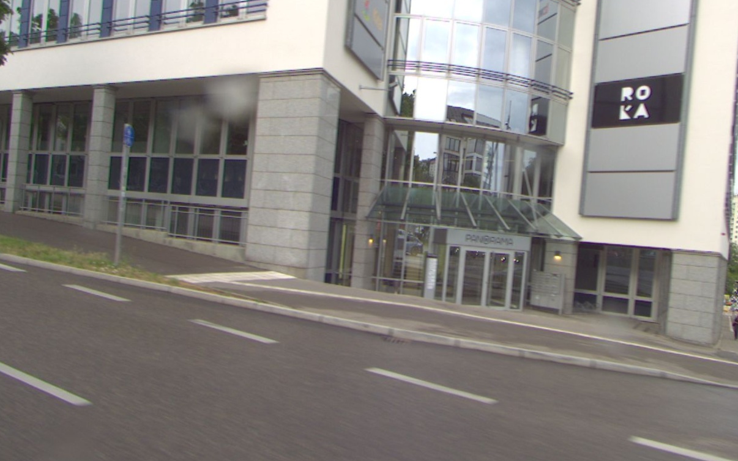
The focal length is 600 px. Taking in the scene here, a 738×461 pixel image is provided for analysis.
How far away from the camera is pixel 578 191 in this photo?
2225 centimetres

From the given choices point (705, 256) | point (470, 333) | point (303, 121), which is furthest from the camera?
point (705, 256)

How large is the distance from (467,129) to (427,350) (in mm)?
13796

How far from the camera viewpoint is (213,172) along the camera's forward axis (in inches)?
809

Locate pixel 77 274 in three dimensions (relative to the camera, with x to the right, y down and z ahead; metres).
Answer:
(-5.32, 0.80, 11.58)

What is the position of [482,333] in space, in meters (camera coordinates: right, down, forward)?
(2.08, 1.80, 10.82)

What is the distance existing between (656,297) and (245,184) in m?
15.9

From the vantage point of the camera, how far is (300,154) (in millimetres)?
15845

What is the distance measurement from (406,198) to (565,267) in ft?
22.0

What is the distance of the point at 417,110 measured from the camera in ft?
69.2

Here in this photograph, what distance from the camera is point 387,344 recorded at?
29.8 feet

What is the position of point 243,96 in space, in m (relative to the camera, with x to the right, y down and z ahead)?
(-4.00, -4.14, 19.96)

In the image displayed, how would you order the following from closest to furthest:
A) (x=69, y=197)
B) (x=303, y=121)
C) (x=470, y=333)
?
(x=470, y=333), (x=303, y=121), (x=69, y=197)

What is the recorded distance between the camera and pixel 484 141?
2232cm

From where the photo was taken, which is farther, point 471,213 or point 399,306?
point 471,213

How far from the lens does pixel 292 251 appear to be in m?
15.8

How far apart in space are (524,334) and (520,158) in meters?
15.0

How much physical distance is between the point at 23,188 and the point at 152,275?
14364 mm

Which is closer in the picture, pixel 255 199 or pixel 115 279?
pixel 115 279

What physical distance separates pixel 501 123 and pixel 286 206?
9183 mm

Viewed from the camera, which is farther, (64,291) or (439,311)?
(439,311)

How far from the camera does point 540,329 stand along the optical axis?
13022mm

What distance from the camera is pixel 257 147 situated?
16675 millimetres
